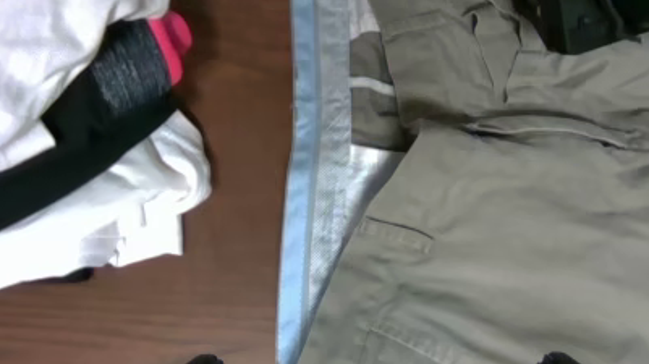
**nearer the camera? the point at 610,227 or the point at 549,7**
the point at 549,7

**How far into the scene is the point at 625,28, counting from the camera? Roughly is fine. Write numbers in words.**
twenty-seven centimetres

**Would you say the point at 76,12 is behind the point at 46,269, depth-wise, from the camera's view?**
no

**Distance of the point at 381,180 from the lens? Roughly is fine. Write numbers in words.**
thirty-seven centimetres

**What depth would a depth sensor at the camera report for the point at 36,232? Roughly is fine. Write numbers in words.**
thirty centimetres

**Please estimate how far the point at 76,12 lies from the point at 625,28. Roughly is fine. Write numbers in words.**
twenty-eight centimetres

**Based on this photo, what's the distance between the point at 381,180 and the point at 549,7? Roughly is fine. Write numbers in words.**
fifteen centimetres

